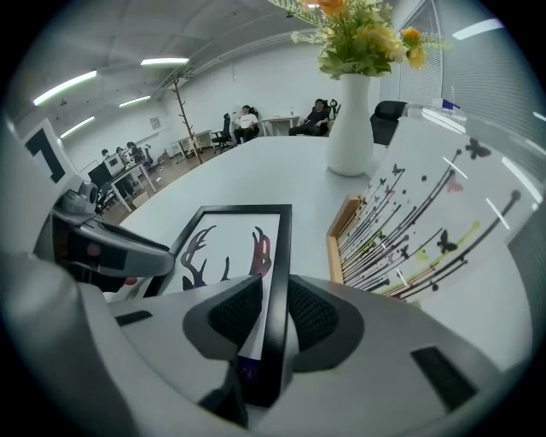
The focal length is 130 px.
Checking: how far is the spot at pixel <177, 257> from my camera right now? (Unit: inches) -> I'd estimate 5.3 in.
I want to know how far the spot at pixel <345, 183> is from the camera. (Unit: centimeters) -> It's roughly 23.9 cm from the lens.
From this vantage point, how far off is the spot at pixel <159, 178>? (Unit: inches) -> Approximately 114.2 in.
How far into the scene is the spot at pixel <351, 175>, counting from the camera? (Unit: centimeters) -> Maybe 24.9 cm.
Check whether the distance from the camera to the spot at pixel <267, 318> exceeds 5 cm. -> Yes.
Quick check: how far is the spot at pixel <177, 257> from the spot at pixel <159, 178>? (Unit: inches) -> Around 174.2 in.
